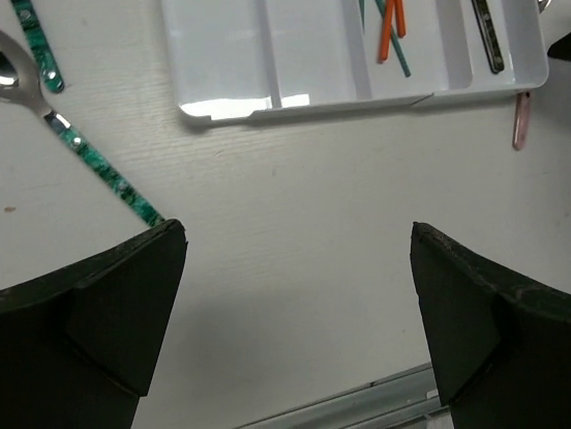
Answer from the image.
Q: Is the teal spoon at (50,118) on the gripper's right or left side?
A: Left
Q: What distance along the pointing axis separates the jaws from the teal spoon at (50,118)?
A: 0.145 meters
